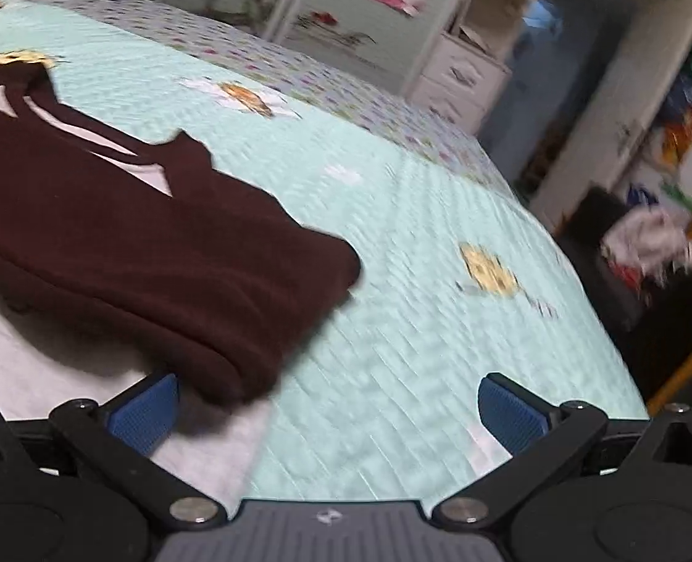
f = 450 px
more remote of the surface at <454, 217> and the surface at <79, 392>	surface at <454, 217>
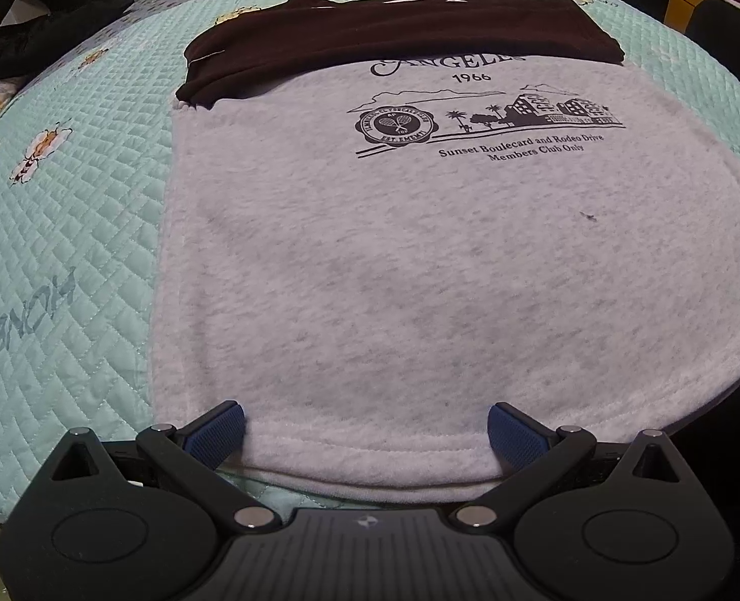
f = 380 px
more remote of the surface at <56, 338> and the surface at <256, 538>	surface at <56, 338>
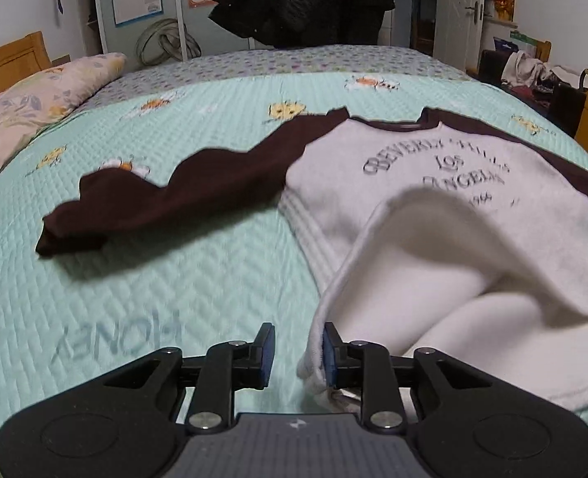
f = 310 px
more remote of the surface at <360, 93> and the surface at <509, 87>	surface at <509, 87>
